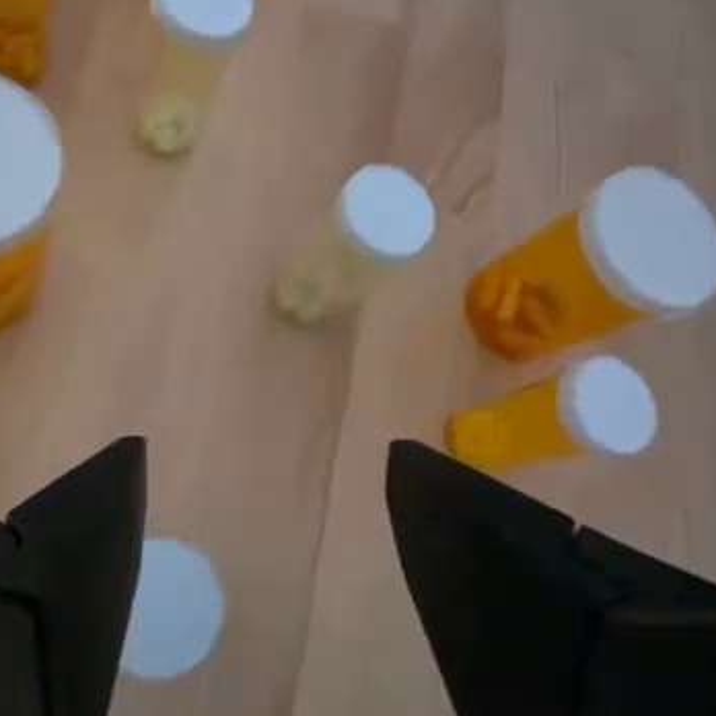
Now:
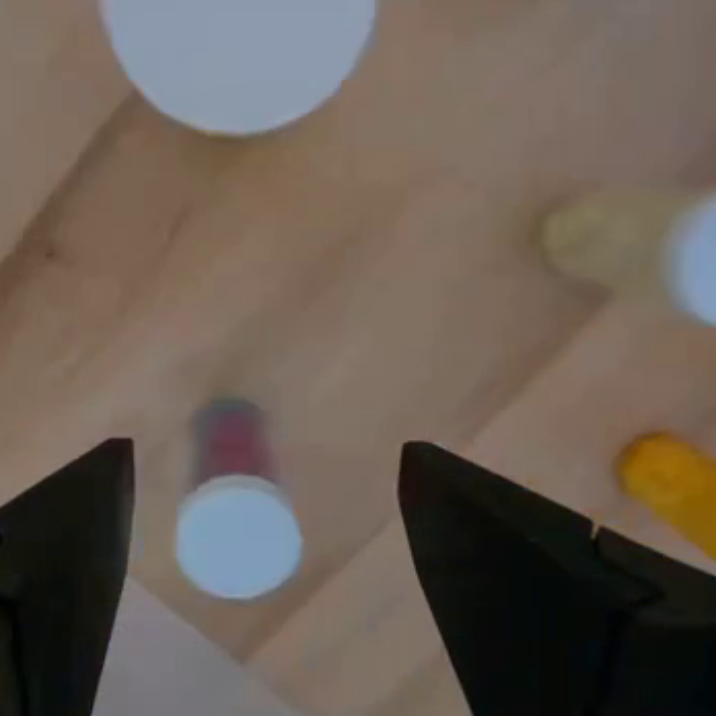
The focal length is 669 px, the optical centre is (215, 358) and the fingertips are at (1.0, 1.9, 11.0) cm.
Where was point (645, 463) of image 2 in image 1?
[461, 432]
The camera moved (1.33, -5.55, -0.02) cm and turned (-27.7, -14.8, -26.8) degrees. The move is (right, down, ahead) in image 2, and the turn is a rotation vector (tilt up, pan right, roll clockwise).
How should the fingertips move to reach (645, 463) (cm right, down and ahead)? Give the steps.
Match in image 1: (461, 432)
Lens distortion: small
With the camera's turn undone = (461, 432) rotated by (27.7, 14.8, 26.8) degrees = (696, 266)
Parallax in y = 266 - 463 = -197 px
Pixels from centre = 266 - 358 = -92 px
Depth = (focal length × move down - pixels from centre × move ahead) / parallax = (669 × (-5.55) - (-92) × (-0.02)) / (-197) = (-3712.95 - 1.84) / (-197) = -3714.79 / (-197) = 18.9 cm
Right of the camera = (x - centre x) × depth / focal length = (645 - 215) × 18.9 / 669 = 12.1 cm
Down from the camera = (y - centre y) × depth / focal length = (463 - 358) × 18.9 / 669 = 3.0 cm
From the fingertips = (right, down, depth) - fingertips = (12.1, 3.0, 18.9) - (1.0, 1.9, 11.0) = (11.1, 1.1, 7.9) cm
Between the fingers? no
